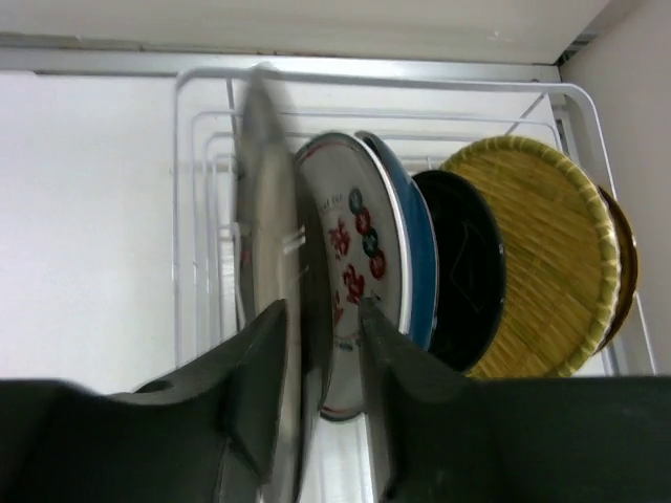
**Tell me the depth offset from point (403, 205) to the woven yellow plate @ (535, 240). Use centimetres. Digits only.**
5.1

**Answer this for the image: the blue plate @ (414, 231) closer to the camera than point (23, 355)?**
yes

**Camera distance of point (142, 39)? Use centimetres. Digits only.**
38.4

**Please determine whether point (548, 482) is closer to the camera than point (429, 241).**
yes

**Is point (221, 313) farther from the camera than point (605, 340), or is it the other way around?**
point (221, 313)

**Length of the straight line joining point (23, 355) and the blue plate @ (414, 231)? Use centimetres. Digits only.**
30.4

